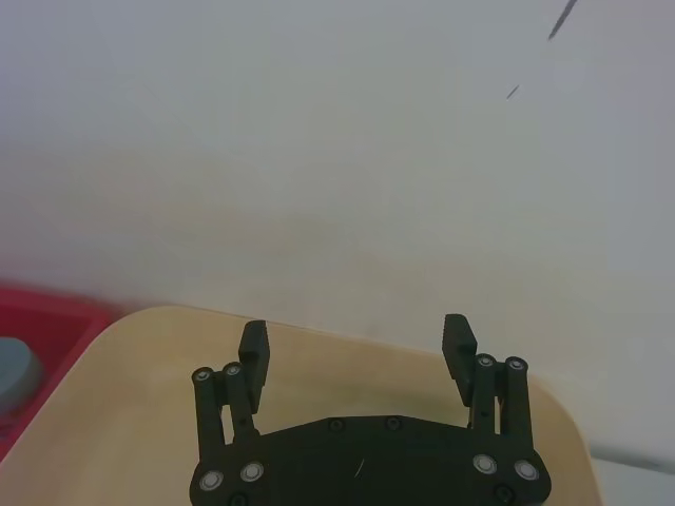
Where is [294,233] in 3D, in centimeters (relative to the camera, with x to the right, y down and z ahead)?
(-2.7, -1.2, 25.2)

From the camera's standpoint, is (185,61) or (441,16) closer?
(441,16)

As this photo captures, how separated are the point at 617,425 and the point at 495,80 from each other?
0.304 meters

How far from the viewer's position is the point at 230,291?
309mm

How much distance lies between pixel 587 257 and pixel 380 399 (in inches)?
7.92

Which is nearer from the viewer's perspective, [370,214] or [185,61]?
[185,61]

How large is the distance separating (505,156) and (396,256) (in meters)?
0.085

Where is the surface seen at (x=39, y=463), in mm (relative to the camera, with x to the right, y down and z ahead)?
(-188, 132, 257)

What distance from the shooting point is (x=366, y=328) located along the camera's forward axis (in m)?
0.301

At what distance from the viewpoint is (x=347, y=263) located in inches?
10.20

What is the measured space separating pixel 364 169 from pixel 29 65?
0.185m

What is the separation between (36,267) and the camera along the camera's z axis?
1.119 feet

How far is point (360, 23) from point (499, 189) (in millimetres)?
101

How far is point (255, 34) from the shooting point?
0.175 m

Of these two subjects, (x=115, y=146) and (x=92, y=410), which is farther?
(x=92, y=410)

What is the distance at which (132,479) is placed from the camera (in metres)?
0.304

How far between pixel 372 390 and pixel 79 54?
300 mm

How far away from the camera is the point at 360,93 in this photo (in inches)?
7.25

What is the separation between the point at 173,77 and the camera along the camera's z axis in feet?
0.656

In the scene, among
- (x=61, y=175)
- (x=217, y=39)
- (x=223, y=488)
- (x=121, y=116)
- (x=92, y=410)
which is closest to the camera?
(x=223, y=488)

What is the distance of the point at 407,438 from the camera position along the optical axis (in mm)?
106

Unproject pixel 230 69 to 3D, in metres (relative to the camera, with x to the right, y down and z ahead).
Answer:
(-0.050, -0.084, 0.189)

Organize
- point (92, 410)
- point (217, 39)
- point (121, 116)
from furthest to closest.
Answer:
point (92, 410), point (121, 116), point (217, 39)
